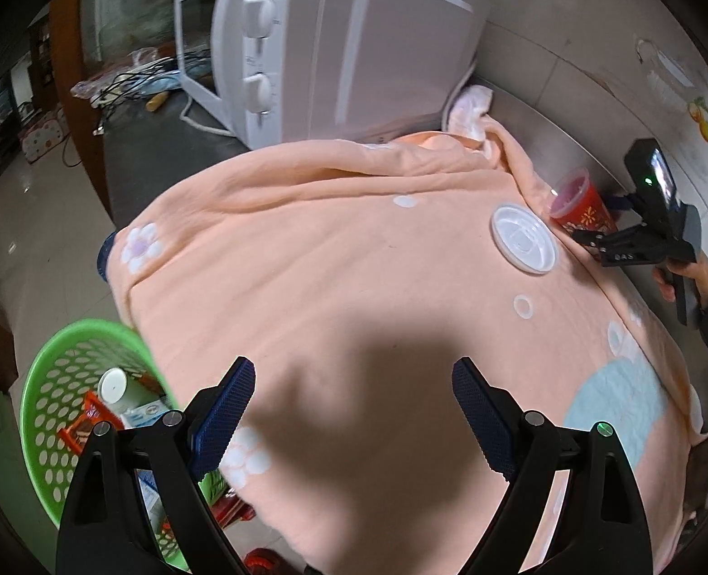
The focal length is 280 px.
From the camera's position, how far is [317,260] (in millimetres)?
217

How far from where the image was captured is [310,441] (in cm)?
15.0

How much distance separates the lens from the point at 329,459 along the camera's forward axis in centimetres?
14.6

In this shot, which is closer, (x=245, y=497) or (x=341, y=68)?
(x=245, y=497)

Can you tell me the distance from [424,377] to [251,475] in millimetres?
133

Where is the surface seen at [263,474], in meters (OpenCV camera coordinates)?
(-0.055, 0.114, 0.135)

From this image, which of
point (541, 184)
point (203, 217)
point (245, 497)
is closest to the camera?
point (245, 497)

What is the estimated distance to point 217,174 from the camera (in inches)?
7.86

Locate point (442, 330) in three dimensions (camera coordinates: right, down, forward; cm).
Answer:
(6.8, 3.3, 20.5)

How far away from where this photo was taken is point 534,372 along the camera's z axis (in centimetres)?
19.8

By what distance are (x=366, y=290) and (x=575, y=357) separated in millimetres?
229

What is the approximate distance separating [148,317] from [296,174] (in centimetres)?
17.2

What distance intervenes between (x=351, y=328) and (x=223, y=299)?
0.311 feet

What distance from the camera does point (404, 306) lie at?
0.210 metres

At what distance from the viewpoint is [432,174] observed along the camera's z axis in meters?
0.282

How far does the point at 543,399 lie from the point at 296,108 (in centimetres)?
32.4

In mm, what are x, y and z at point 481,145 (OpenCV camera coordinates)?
(187, -208, 341)

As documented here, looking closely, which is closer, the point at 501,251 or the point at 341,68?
the point at 341,68

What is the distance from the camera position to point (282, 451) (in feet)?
0.473

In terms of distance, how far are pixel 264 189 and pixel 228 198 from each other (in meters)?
0.032

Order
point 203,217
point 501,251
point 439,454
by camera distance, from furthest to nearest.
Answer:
point 501,251, point 203,217, point 439,454

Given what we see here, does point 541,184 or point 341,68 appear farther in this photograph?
point 541,184

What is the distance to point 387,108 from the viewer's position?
257 millimetres
